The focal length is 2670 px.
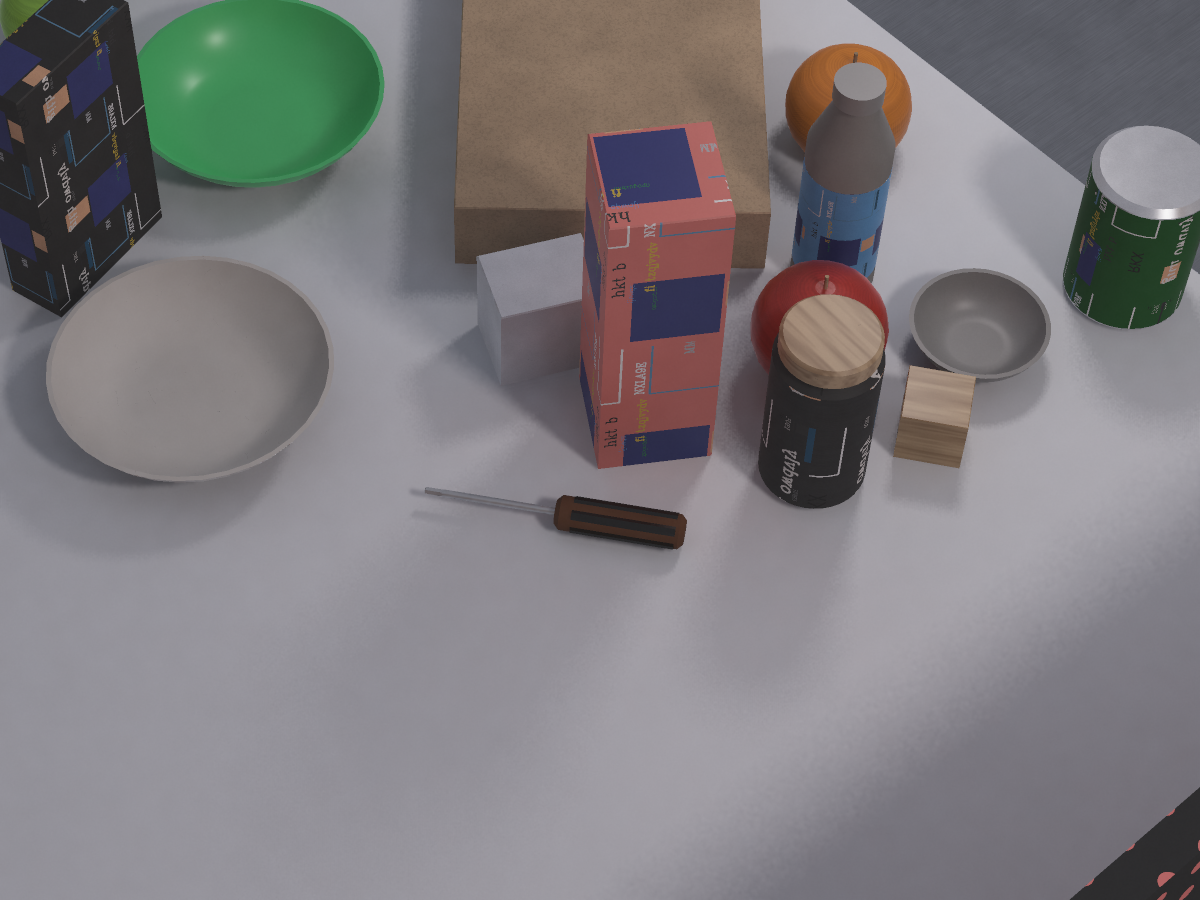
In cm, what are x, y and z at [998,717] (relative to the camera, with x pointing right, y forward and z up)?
(21.9, 146.9, -14.7)

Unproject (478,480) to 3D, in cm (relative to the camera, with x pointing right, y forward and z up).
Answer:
(-7.1, 155.5, -1.8)

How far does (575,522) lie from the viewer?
1.519 metres

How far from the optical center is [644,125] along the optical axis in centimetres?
165.4

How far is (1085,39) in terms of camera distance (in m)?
2.755

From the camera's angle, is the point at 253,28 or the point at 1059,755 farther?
the point at 253,28

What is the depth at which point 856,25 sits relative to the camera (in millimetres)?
1785

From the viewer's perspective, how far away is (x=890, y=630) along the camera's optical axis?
1.501 metres

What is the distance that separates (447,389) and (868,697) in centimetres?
31.8

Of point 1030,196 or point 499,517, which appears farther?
point 1030,196

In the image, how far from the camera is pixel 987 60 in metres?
2.733

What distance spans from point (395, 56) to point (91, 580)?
0.443 m

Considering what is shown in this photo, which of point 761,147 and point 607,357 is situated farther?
point 761,147

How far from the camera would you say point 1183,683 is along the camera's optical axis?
148.5 centimetres

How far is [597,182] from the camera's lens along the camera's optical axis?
1413 mm

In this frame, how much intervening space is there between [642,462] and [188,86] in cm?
40.9

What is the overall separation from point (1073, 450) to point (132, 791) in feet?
1.905
